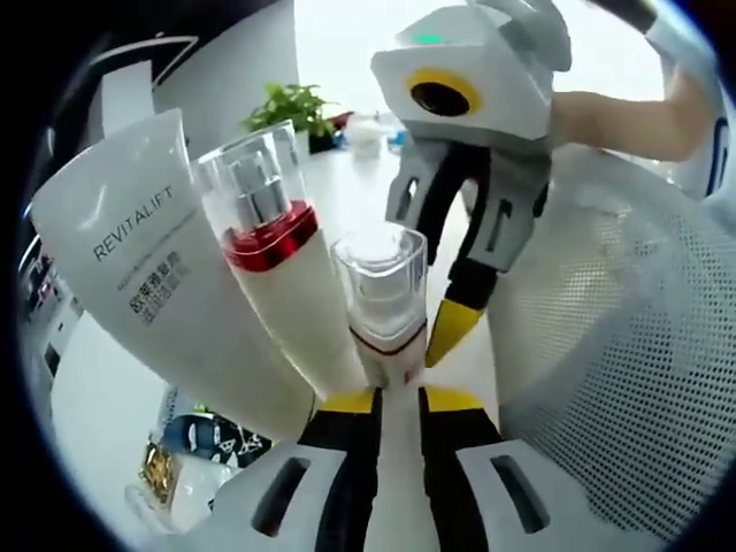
The surface at [406, 461] sits 12.2 centimetres from the camera.
The actual distance between the taller pump bottle at [282, 270] and the surface at [292, 221] is close to 1.9 centimetres.
Of the surface at [427, 83] and the surface at [320, 168], the one sitting further away is the surface at [320, 168].
The photo places the taller pump bottle at [282, 270] at a depth of 8.6 centimetres.
As the crow flies, the surface at [406, 461] to the surface at [282, 332] is 10.9 centimetres.
Relative to the camera, the surface at [292, 221] sits at a depth of 8.6 centimetres.
Looking through the camera, the surface at [359, 403] is about 9.7 centimetres away.
The vector from the surface at [531, 176] to the surface at [359, 403] has a length of 12.9 centimetres.
